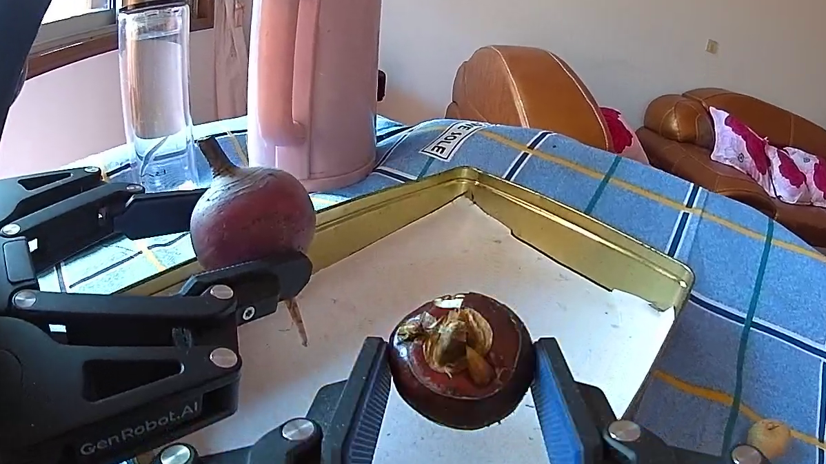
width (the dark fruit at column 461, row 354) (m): 0.04
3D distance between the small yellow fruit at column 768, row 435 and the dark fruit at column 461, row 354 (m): 0.19
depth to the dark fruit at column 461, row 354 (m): 0.10
